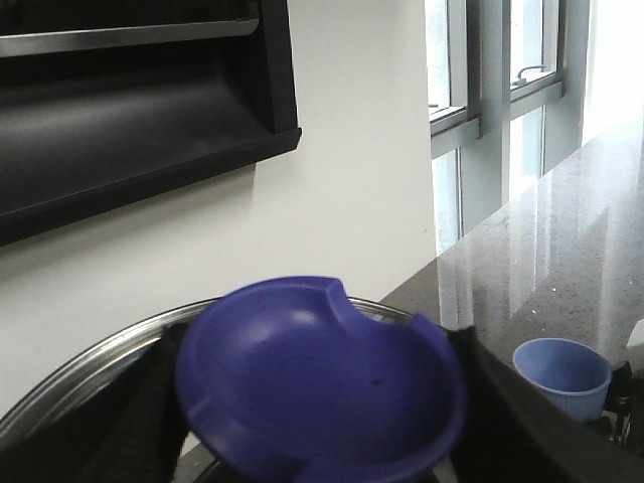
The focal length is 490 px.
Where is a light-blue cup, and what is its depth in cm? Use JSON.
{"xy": [574, 376], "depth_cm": 49.0}
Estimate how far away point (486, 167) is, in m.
1.74
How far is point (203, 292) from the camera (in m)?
0.54
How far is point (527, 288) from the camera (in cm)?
79.3
